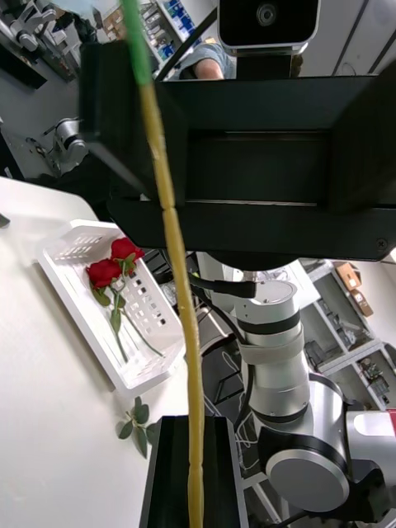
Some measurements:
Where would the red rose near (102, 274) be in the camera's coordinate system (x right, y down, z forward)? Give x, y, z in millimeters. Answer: (-221, 24, 764)
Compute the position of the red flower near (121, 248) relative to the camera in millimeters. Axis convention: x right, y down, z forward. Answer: (-184, -38, 802)
